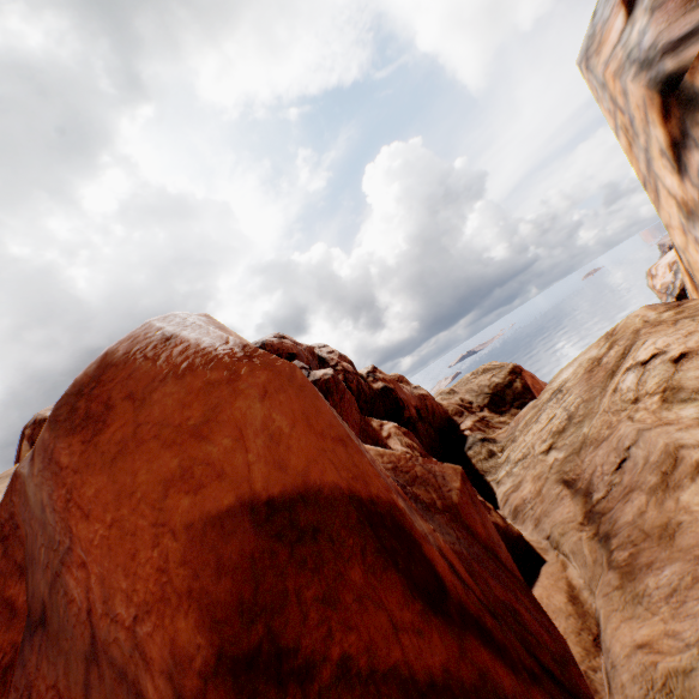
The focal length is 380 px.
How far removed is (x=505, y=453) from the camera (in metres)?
17.7

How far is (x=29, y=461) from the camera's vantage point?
9.83 ft

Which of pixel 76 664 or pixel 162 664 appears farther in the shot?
pixel 76 664

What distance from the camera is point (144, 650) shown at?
61.1 inches

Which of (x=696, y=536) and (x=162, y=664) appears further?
(x=696, y=536)

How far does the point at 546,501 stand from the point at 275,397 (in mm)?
13006

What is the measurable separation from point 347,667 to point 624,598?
7.69 meters

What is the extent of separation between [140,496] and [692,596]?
7.28m

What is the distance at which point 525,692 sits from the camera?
145 centimetres

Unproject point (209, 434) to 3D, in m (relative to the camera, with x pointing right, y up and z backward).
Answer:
(-0.68, -0.41, -1.85)

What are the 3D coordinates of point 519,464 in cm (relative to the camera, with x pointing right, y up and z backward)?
(676, -459, -1519)

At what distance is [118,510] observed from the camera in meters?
1.85

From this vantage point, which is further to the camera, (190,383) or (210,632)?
(190,383)

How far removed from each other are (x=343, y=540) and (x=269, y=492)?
0.38m

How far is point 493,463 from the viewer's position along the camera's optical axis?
710 inches

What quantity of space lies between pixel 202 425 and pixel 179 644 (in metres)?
0.88

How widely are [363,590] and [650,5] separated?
883cm

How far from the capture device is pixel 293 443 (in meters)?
1.82

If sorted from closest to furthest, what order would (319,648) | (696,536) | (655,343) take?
(319,648), (696,536), (655,343)

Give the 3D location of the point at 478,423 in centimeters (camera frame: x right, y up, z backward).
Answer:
(775, -448, -2293)

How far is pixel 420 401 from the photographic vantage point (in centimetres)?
2384

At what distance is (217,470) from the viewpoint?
67.8 inches

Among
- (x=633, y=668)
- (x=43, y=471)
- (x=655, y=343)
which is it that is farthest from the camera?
(x=655, y=343)
